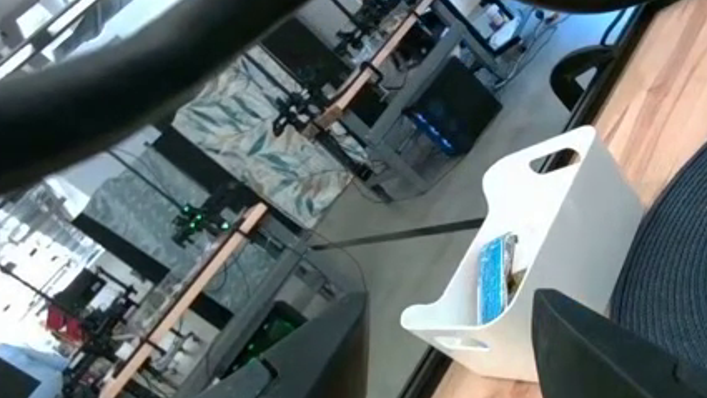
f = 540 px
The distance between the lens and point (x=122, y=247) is 339.4 cm.
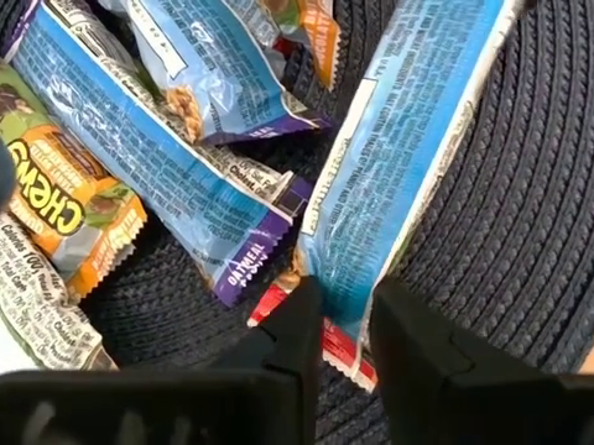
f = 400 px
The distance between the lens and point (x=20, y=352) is 11.6 cm.
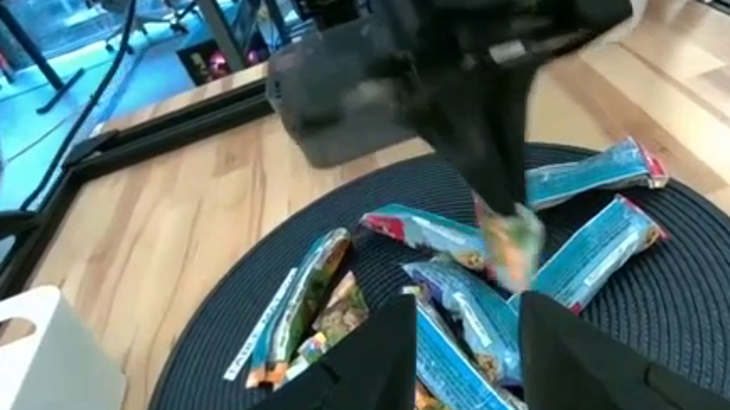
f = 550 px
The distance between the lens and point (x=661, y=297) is 28.7 cm.
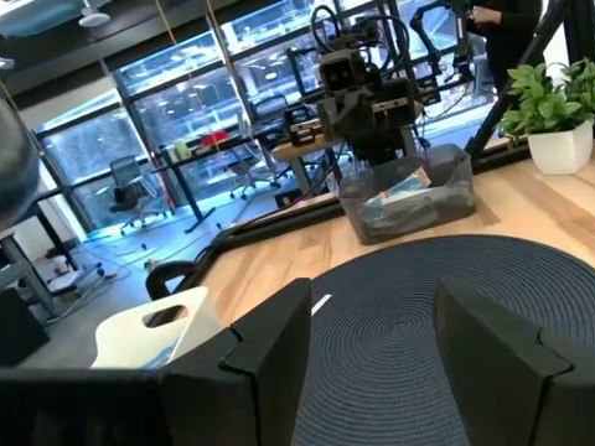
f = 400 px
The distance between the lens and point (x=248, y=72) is 434.3 cm.
